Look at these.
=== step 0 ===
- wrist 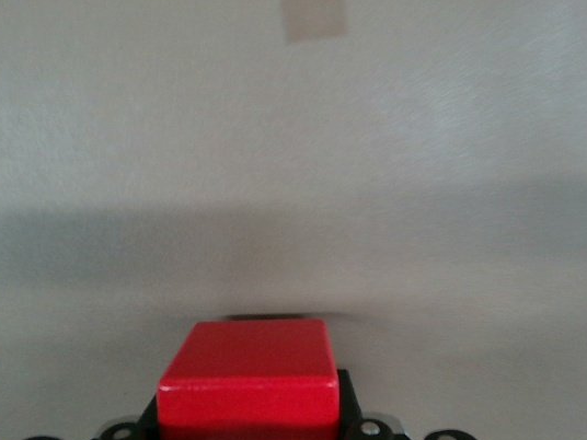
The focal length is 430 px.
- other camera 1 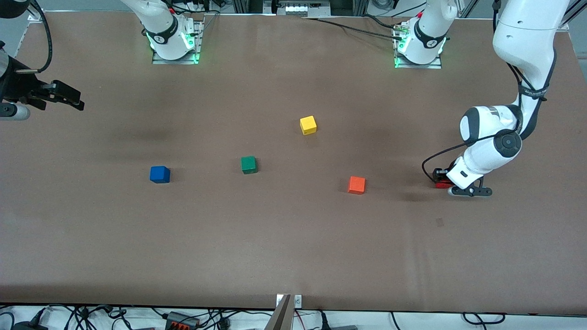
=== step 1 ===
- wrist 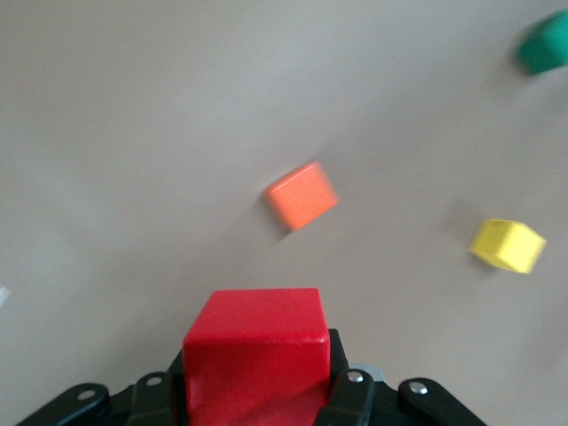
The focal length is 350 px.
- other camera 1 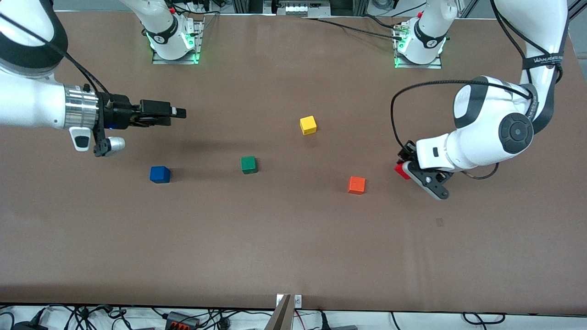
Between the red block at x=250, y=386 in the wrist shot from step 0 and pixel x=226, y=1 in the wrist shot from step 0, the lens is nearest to the red block at x=250, y=386 in the wrist shot from step 0.
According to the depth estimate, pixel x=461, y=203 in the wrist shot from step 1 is 45 cm from the camera.
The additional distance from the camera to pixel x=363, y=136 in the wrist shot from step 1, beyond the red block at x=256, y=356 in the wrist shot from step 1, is 29 cm.
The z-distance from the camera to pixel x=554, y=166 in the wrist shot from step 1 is 48 cm.
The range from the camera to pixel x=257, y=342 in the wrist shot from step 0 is 14 cm.
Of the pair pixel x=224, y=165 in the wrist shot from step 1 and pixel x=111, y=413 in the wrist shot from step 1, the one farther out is pixel x=224, y=165 in the wrist shot from step 1.
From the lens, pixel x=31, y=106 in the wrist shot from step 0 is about 16 cm away.
